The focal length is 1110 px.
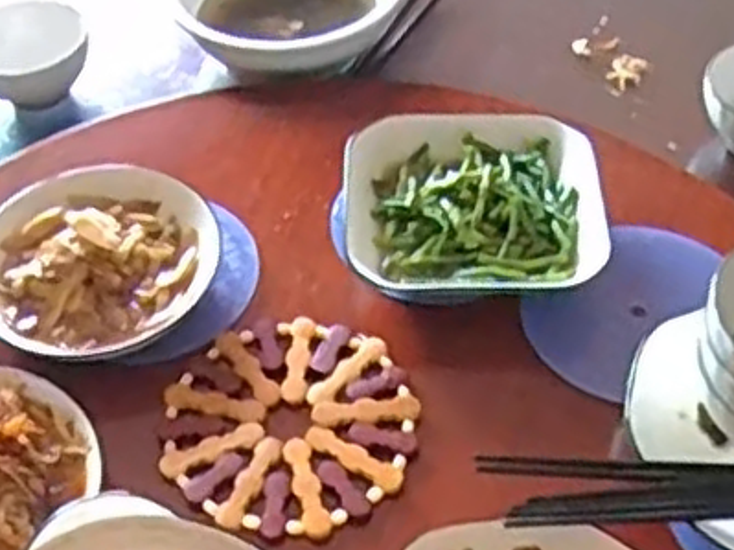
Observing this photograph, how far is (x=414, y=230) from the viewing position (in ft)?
2.553

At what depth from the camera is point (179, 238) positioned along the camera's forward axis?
0.793 meters

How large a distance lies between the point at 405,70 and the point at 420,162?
0.221 m

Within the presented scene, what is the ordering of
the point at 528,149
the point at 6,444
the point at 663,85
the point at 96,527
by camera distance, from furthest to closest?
the point at 663,85 → the point at 528,149 → the point at 6,444 → the point at 96,527

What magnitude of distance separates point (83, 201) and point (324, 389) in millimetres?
244

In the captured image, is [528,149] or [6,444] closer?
[6,444]

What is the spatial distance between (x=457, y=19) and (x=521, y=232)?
1.207ft

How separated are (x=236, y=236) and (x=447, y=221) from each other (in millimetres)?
152

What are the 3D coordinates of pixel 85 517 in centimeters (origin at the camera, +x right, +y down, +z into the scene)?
(-14.7, 12.6, 57.1)

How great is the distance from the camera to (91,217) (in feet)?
2.545

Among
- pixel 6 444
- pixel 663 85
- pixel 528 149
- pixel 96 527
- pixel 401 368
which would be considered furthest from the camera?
pixel 663 85

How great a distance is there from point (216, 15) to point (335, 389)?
46.5cm

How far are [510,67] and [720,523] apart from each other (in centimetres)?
51.7

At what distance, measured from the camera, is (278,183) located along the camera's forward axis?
860 millimetres

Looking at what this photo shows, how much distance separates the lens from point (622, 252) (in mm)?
780

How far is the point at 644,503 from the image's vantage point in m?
0.629

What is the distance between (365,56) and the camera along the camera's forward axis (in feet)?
3.384

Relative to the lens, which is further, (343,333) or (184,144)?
(184,144)

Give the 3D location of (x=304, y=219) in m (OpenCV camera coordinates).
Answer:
(-0.047, -0.042, 0.834)

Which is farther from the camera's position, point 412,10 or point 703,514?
point 412,10

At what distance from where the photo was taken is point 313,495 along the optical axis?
0.663 metres

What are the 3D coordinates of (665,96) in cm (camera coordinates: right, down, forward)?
(26.3, -15.8, 99.6)

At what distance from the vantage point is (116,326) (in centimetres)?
74.2
